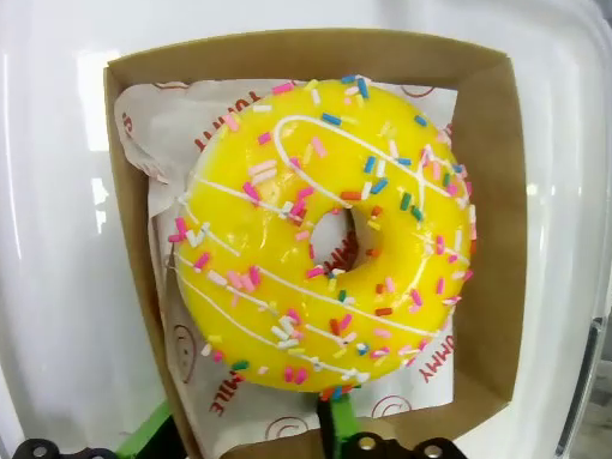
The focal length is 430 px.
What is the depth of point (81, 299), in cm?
12.4
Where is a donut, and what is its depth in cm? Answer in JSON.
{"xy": [297, 324], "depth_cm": 11.0}
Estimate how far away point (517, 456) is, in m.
0.230
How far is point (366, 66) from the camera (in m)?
0.124
